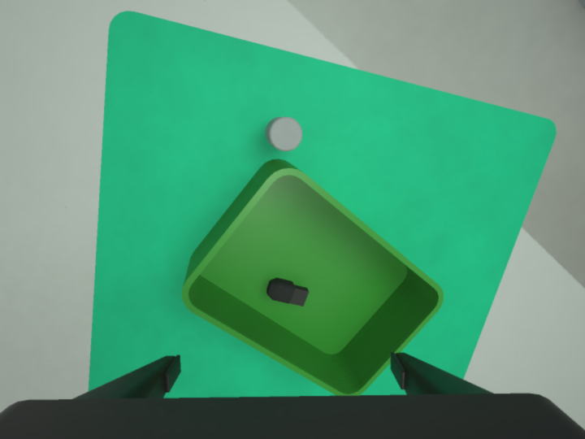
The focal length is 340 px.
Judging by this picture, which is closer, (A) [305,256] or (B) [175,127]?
(B) [175,127]

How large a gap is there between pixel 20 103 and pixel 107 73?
2.62 inches

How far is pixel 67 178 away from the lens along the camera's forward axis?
27.1 cm

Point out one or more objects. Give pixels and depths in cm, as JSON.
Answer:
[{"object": "plug", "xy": [287, 292], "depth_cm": 31.1}, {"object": "bin", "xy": [319, 258], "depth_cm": 32.7}, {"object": "cylinder", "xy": [283, 133], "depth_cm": 25.9}]

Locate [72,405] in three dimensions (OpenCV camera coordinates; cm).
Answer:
(-4.4, 3.8, 6.9)

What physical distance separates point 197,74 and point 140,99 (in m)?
0.048

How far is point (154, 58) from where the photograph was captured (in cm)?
25.8

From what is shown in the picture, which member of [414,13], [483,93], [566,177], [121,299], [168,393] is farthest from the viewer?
[566,177]

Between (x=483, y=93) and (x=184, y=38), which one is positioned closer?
(x=184, y=38)

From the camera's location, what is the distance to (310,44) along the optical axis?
10.83 inches

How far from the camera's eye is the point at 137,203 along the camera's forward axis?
0.285 meters

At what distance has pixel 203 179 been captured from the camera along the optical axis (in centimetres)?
29.0

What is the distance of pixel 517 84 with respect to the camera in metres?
1.198

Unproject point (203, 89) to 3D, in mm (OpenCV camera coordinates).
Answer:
(-71, -104, 270)

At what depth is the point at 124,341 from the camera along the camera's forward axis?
1.044ft

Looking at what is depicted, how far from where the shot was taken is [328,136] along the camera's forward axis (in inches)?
11.75

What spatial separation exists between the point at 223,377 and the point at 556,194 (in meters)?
1.536

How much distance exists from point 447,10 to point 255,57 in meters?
1.107
